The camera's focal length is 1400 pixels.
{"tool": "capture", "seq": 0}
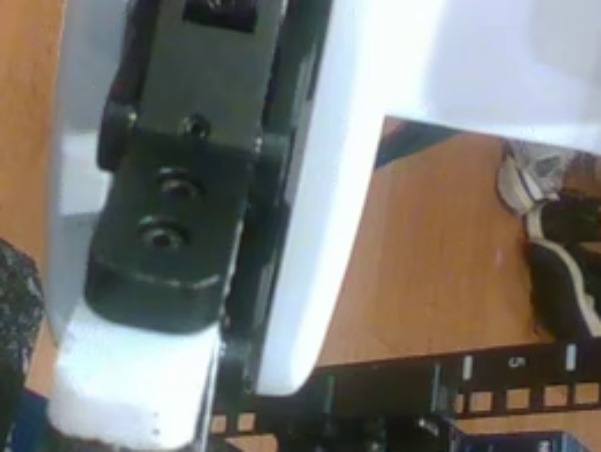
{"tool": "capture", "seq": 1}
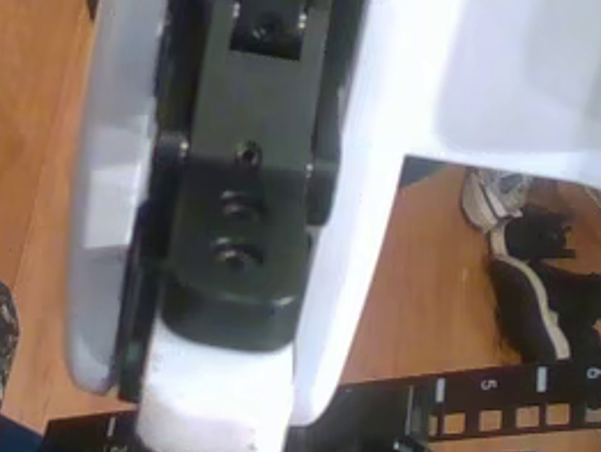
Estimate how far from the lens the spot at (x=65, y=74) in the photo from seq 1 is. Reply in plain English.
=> The depth of the spot at (x=65, y=74) in the photo from seq 1 is 2015 mm.
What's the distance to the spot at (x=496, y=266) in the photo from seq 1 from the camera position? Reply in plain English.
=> From where the picture was taken, the spot at (x=496, y=266) in the photo from seq 1 is about 3320 mm away.
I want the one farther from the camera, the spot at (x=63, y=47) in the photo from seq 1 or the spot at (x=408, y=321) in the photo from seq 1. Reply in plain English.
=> Of the spot at (x=63, y=47) in the photo from seq 1 and the spot at (x=408, y=321) in the photo from seq 1, the one farther from the camera is the spot at (x=408, y=321) in the photo from seq 1.
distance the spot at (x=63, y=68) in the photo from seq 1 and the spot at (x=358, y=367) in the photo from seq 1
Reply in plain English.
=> The spot at (x=63, y=68) in the photo from seq 1 and the spot at (x=358, y=367) in the photo from seq 1 sit about 925 mm from each other.
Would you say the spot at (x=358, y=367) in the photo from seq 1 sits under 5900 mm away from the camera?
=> Yes.
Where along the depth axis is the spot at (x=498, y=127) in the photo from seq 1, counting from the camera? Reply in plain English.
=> Along the camera's viewing axis, the spot at (x=498, y=127) in the photo from seq 1 is 304 mm out.
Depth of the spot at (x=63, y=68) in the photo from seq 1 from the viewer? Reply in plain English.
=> By my estimate, the spot at (x=63, y=68) in the photo from seq 1 is 2013 mm from the camera.
